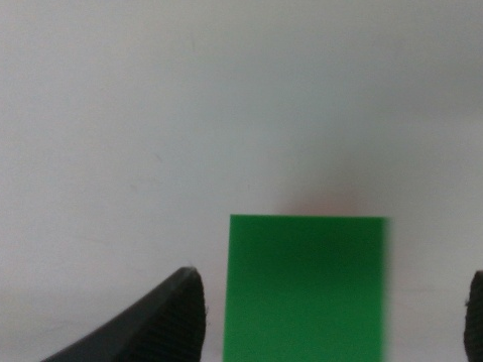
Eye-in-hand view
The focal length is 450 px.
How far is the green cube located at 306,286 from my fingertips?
2.3 centimeters
